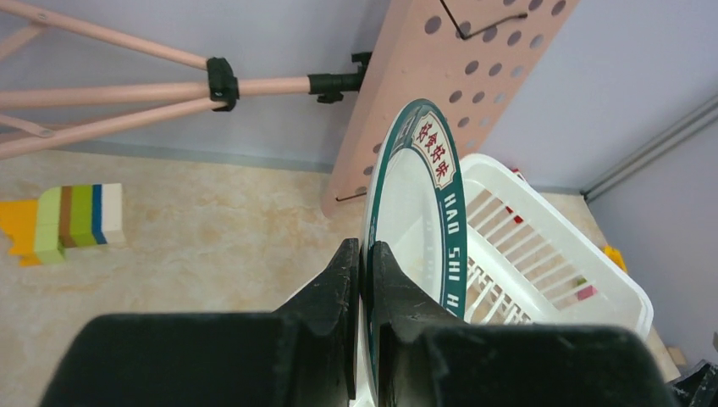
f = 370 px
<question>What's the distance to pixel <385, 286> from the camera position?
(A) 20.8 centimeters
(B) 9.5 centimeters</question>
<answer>B</answer>
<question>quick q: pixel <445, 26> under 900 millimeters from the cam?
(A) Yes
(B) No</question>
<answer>A</answer>
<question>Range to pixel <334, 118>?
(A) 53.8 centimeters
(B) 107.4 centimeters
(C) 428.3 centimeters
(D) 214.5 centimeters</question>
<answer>A</answer>
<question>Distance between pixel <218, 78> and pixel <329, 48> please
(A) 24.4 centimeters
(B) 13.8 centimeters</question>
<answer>B</answer>
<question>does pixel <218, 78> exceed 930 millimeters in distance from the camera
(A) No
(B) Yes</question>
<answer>A</answer>
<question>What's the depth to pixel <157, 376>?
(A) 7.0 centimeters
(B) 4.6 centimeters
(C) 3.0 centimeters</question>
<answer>C</answer>
